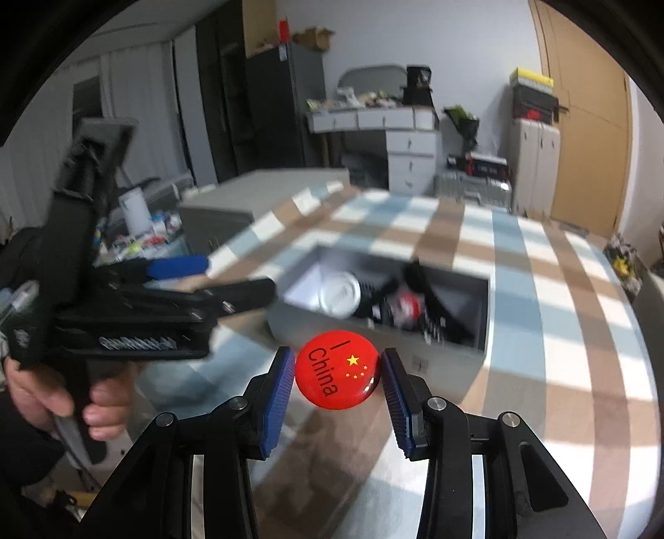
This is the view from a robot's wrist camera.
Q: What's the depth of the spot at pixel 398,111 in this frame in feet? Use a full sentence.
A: The scene depth at the spot at pixel 398,111 is 4.4 feet.
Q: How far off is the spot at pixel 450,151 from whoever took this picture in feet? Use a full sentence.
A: Relative to the camera, the spot at pixel 450,151 sits at a depth of 5.4 feet.
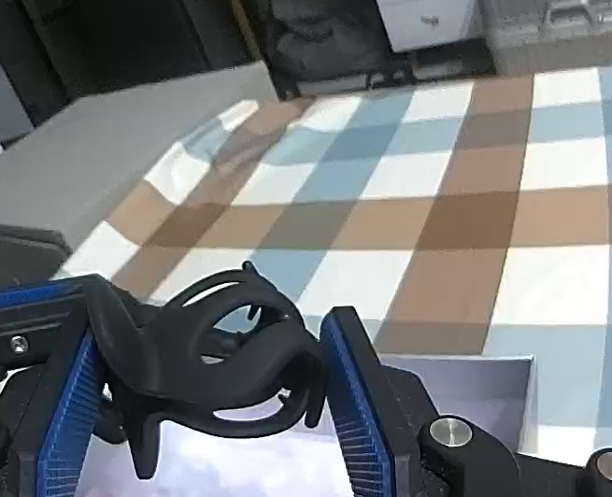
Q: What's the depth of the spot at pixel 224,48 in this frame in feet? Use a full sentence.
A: The scene depth at the spot at pixel 224,48 is 6.8 feet.
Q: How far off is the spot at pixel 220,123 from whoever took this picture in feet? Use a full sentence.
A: Relative to the camera, the spot at pixel 220,123 sits at a depth of 2.0 feet.
